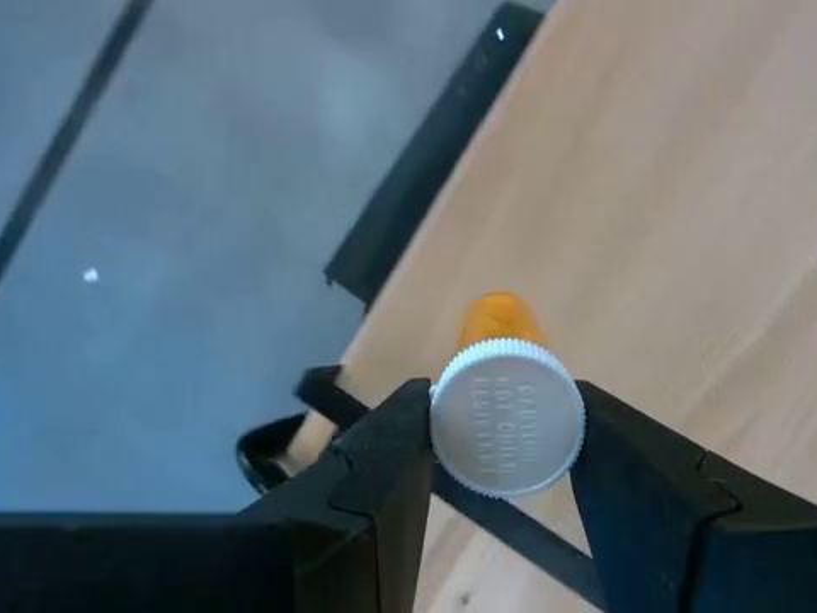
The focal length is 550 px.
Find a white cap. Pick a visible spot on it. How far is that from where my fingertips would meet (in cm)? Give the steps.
Where the fingertips would meet: pixel (509, 407), depth ~ 11.0 cm
White cap: pixel (509, 418), depth ~ 8.8 cm
Ahead = object depth - fingertip depth = 8.8 - 11.0 = -2.2 cm
Right of the fingertips ~ -0.2 cm
Down from the fingertips ~ -0.2 cm
Straight-line distance = sqrt(ahead**2 + right**2 + down**2) = sqrt((-2.2)**2 + (-0.2)**2 + (-0.2)**2) = 2.2 cm
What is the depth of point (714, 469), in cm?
7.0
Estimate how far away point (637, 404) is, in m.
0.204
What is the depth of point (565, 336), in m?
0.210
